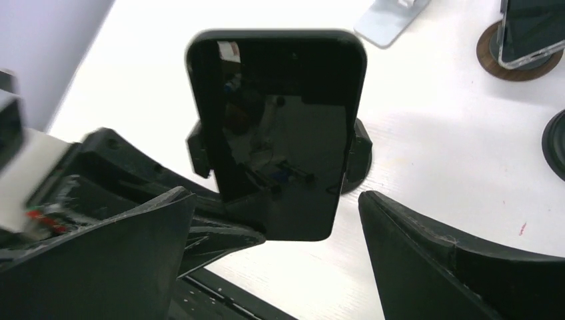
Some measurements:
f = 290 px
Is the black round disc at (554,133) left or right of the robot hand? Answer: right
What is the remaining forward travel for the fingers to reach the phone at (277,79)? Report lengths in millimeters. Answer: 20 millimeters
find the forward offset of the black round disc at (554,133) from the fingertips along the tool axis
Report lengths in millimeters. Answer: 160 millimeters
